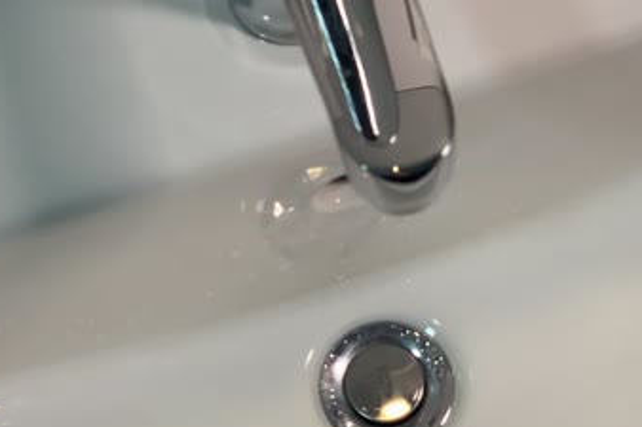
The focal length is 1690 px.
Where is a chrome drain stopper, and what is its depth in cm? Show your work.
Position in the image: (386, 388)
Edge pixels: (320, 388), (454, 386)
Span in the image = sqrt((454 - 320)^2 + (388 - 386)^2) = 134 px
Physical span ≈ 6.4 cm
Distance from the camera = focal length * physical span / span in the image = 1690 * 6.4 / 134 = 80.7 cm
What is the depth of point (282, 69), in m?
0.765
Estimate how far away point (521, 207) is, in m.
0.796
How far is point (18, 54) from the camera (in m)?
0.751
